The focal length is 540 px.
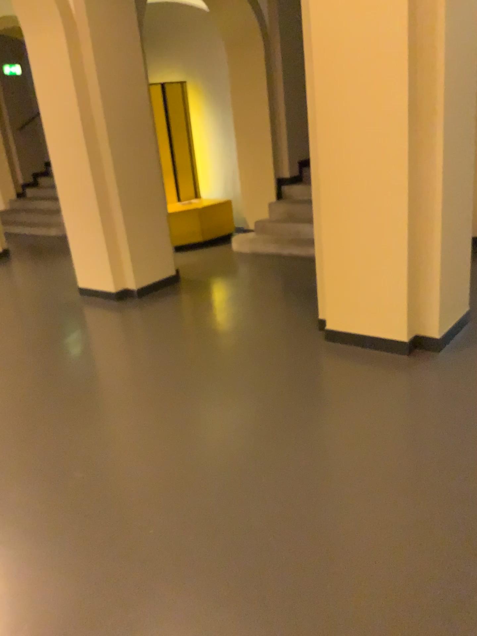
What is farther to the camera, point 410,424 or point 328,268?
point 328,268

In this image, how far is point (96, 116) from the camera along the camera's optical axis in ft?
14.4

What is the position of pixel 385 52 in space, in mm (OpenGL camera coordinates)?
(751, 1316, -2723)

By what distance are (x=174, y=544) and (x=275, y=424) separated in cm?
86

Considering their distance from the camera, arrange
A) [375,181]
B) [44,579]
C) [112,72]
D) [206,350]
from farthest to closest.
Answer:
[112,72] > [206,350] > [375,181] > [44,579]

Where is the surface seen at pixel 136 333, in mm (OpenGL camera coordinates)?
(-753, -164, -4004)

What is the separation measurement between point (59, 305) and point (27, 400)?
184cm

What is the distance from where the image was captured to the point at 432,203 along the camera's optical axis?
2.91 m

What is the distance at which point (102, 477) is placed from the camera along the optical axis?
2.36m

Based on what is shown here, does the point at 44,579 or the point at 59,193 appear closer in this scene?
the point at 44,579

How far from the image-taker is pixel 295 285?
4.75 metres

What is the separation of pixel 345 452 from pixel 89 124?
136 inches

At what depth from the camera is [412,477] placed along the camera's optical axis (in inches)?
84.5

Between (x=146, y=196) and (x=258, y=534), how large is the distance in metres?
3.46

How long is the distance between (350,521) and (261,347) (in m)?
1.68

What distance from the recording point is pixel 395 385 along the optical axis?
2.87m

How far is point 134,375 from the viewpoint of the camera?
131 inches

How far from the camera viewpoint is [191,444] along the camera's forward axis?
2535mm

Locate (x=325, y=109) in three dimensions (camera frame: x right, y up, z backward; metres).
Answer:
(0.50, 1.14, -3.02)

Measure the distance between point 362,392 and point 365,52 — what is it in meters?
1.78

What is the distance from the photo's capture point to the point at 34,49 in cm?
435

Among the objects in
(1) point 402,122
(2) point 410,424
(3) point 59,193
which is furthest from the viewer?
(3) point 59,193
